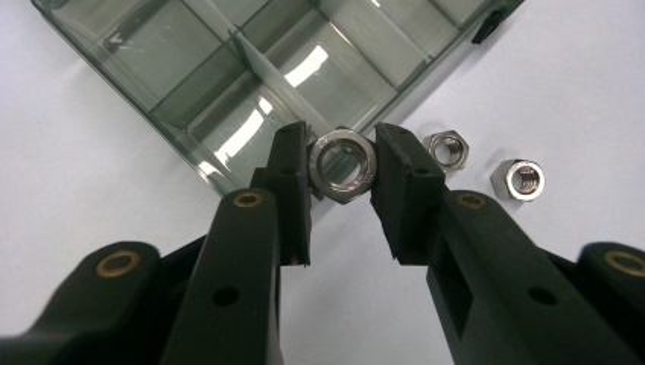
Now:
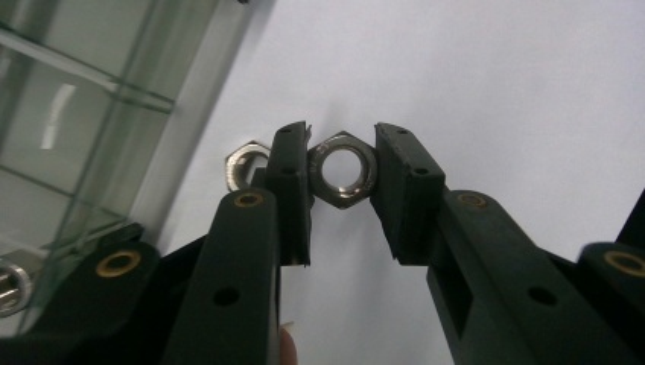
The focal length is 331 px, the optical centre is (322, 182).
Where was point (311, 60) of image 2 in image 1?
[499, 94]
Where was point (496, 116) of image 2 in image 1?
[610, 179]
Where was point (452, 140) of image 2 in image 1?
[574, 184]
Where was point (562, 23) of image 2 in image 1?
out of view
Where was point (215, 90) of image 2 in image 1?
[430, 89]
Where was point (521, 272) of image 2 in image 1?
on the gripper
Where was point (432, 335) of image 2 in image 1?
hidden
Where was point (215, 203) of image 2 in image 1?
hidden
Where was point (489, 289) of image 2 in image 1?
on the gripper
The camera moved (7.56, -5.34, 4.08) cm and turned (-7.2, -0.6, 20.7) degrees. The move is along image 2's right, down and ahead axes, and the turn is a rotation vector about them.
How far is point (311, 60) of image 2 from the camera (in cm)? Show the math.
Same point in image 1: (499, 94)
Lens distortion: small
Corrected for the turn = (499, 94) rotated by (7.2, 0.6, -20.7) degrees = (460, -14)
Parallax in x = 460 - 311 = 149 px
Pixels from centre = 460 - 322 = 138 px
Depth = (focal length · move right - pixels from centre · move ahead) / parallax = (331 · 7.56 - 138 · 4.08) / 149 = (2502.36 - 563.04) / 149 = 1939.32 / 149 = 13.0 cm
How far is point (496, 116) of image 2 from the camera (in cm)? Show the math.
Same point in image 1: (610, 179)
Lens distortion: small
Corrected for the turn = (610, 179) rotated by (7.2, 0.6, -20.7) degrees = (597, 31)
Parallax in x = 597 - 496 = 101 px
Pixels from centre = 597 - 322 = 275 px
Depth = (focal length · move right - pixels from centre · move ahead) / parallax = (331 · 7.56 - 275 · 4.08) / 101 = (2502.36 - 1122) / 101 = 1380.36 / 101 = 13.7 cm
